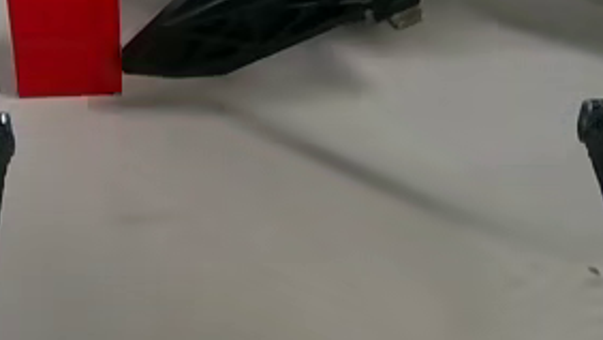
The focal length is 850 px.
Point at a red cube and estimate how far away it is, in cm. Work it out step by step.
Position in the image: (67, 13)
Opposite edges: (7, 13), (120, 13)
Size in the image = 120 - 7 = 113 px
True size ≈ 3.2 cm
Depth = focal length × true size / size in the image = 850 × 3.2 / 113 = 24.1 cm
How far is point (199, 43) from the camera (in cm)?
23.4
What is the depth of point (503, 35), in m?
0.294
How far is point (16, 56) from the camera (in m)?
0.248
